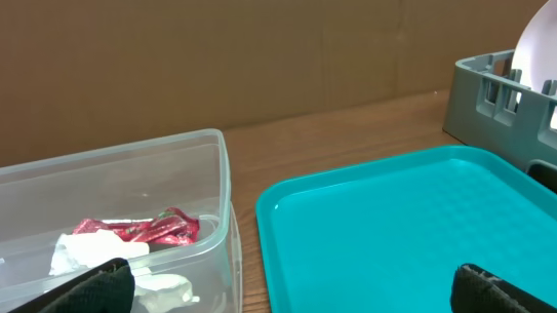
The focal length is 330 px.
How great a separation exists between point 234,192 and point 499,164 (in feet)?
1.074

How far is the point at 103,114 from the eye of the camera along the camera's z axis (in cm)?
57.4

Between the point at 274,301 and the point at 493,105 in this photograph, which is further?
the point at 493,105

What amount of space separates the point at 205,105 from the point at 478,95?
426 millimetres

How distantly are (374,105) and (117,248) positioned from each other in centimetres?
49.0

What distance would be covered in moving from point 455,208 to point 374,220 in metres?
0.089

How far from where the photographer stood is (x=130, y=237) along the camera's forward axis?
0.321m

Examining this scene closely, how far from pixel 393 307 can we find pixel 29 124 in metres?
0.613

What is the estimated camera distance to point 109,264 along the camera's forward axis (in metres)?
0.088

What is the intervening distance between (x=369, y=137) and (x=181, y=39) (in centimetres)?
33.3

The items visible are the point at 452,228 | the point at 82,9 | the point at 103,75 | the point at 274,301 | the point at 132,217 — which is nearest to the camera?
the point at 274,301

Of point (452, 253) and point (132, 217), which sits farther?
point (132, 217)

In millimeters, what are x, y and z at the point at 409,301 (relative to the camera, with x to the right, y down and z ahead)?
(107, 117, 263)

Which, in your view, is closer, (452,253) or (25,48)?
(452,253)

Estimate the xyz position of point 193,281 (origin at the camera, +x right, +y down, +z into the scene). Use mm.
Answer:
(-56, 82, 221)

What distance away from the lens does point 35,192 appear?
0.350 metres

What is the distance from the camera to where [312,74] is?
589mm

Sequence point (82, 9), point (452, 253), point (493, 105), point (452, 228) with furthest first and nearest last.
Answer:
point (82, 9), point (493, 105), point (452, 228), point (452, 253)

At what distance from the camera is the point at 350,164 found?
0.454 metres

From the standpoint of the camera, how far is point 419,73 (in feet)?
2.033

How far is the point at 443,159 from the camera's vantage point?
1.387ft

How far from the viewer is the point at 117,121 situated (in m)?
0.583

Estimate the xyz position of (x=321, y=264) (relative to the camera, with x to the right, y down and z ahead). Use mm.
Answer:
(41, 101, 310)
